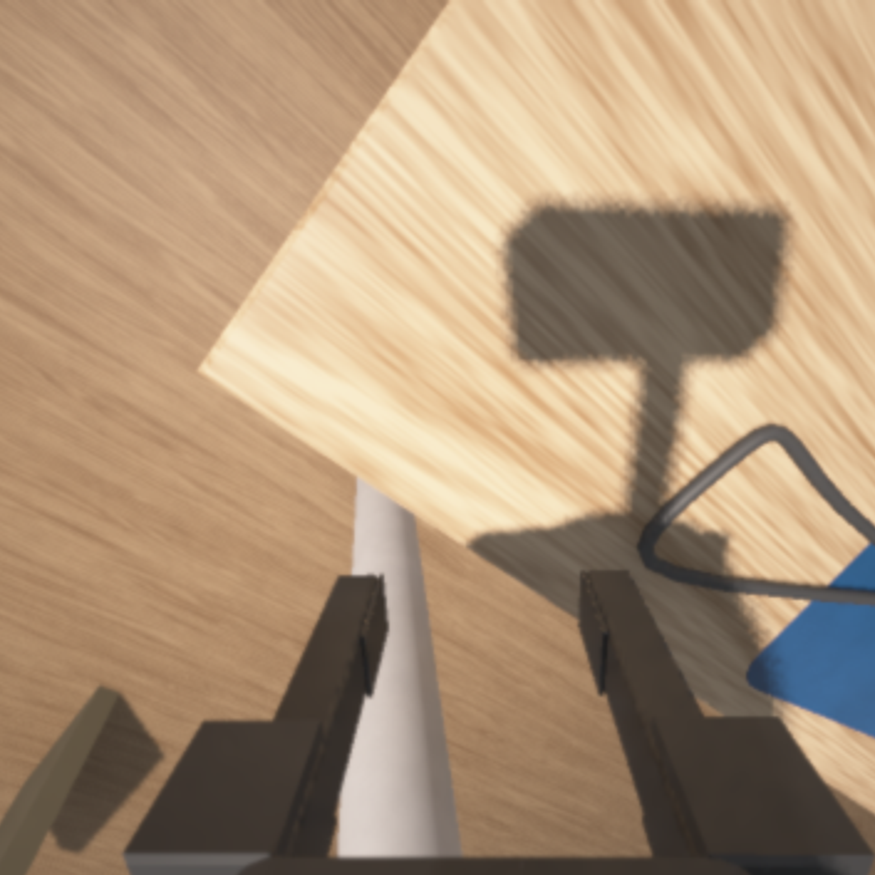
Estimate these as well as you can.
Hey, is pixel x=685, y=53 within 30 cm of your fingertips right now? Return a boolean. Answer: true
